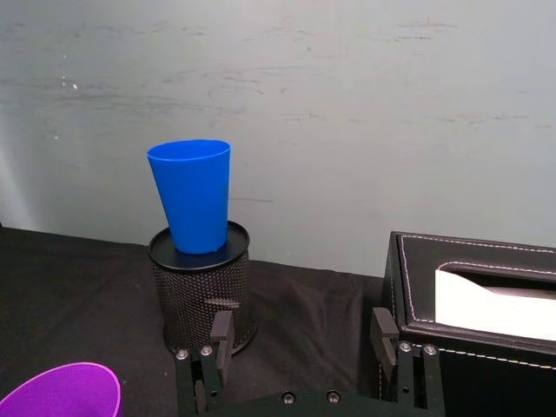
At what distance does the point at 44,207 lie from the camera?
880 mm

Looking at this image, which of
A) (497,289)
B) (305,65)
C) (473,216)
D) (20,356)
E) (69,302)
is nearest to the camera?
(497,289)

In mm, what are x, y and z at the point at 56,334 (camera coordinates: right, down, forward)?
(-212, 120, 324)

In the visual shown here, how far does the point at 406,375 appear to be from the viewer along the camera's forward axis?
125 mm

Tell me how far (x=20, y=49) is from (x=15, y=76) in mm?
61

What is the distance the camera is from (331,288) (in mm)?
382

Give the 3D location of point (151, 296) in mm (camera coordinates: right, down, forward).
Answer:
(-137, 96, 372)

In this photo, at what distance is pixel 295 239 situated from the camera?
753mm

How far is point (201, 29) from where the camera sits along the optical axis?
2.018ft

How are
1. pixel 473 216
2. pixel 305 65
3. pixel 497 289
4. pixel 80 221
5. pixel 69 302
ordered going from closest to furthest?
1. pixel 497 289
2. pixel 69 302
3. pixel 305 65
4. pixel 473 216
5. pixel 80 221

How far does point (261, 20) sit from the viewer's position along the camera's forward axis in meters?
0.587

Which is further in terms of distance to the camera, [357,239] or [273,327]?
[357,239]

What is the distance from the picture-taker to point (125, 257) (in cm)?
43.7

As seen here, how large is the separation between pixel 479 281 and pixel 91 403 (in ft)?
0.873

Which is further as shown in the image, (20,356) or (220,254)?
(20,356)

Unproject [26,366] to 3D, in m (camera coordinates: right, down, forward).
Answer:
(-0.215, 0.135, 0.291)

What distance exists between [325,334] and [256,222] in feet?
1.491

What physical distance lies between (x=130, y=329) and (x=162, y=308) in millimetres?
65

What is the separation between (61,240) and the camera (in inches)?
18.98

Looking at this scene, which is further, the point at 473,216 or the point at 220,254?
the point at 473,216

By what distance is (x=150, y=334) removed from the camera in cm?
32.3

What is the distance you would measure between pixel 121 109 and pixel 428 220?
26.29 inches

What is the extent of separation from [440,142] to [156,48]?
0.554 metres
